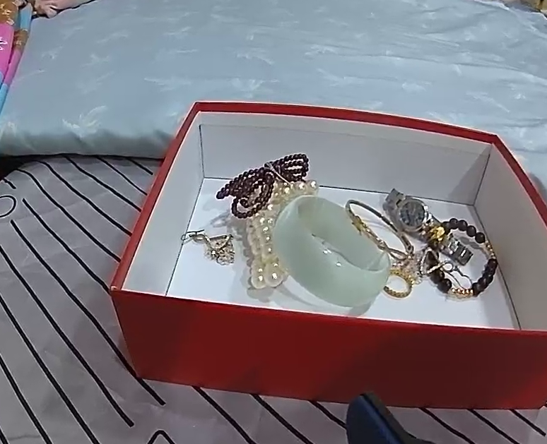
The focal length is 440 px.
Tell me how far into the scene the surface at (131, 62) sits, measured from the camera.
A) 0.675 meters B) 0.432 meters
B)

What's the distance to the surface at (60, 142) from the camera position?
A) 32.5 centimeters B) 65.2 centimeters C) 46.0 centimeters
A)

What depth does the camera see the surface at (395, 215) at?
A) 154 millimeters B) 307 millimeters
B)

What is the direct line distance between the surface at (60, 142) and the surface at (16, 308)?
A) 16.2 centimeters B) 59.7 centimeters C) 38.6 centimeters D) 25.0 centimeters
A)

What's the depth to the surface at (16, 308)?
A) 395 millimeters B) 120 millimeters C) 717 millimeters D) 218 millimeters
D)

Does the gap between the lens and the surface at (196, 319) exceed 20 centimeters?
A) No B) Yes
A)

